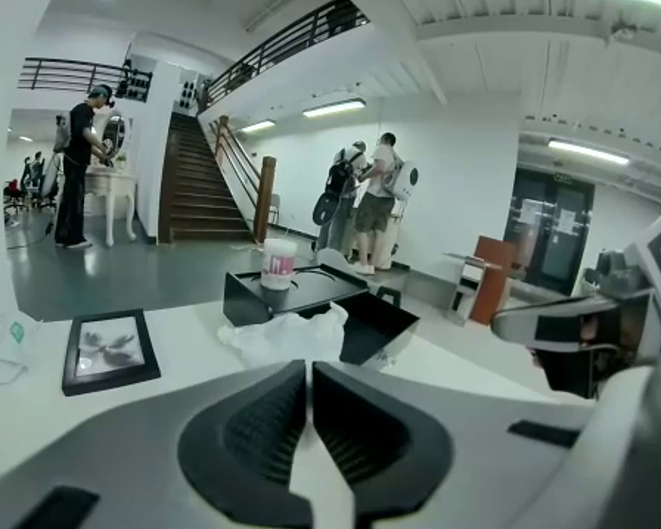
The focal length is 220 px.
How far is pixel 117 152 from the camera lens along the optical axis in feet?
5.814

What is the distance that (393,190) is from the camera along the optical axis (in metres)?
2.301

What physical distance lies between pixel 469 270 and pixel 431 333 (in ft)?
2.712

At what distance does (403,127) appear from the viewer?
2994mm

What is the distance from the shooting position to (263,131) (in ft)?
16.313

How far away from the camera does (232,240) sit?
10.021 ft

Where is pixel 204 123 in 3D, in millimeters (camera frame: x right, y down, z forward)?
(-3280, -3755, 4675)

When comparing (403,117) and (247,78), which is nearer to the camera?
(403,117)

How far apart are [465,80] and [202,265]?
383.0 cm

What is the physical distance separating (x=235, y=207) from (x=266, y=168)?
945mm

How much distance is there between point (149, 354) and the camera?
220 mm

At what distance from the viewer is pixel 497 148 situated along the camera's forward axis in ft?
7.580

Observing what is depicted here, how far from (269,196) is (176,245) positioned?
1492 mm

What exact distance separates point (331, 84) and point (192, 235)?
3.023 meters

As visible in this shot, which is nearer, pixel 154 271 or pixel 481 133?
pixel 154 271

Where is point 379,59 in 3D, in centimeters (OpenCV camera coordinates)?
(63.8, -237.6, 200.6)

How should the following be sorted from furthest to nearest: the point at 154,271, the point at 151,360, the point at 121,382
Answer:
the point at 154,271, the point at 151,360, the point at 121,382

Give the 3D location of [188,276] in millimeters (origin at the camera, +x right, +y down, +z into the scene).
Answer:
(-1245, 117, 1730)

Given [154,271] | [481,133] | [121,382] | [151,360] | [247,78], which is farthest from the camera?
[247,78]

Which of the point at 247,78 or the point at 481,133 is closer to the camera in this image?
the point at 481,133

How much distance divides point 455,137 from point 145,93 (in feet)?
26.354

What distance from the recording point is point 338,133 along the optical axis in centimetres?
372.0

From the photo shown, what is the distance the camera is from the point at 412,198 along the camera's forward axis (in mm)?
3066
